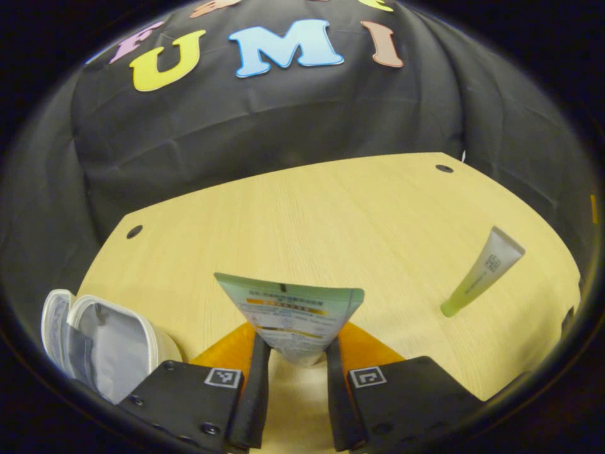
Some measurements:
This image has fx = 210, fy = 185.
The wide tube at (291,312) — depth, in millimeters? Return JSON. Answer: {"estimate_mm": 75}
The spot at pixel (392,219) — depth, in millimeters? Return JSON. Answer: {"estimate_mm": 338}
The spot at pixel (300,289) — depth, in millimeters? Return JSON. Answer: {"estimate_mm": 70}
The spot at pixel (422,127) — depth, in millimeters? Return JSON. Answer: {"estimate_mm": 666}
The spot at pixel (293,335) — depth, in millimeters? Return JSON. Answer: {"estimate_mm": 86}
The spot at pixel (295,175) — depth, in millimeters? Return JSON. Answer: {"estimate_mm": 547}
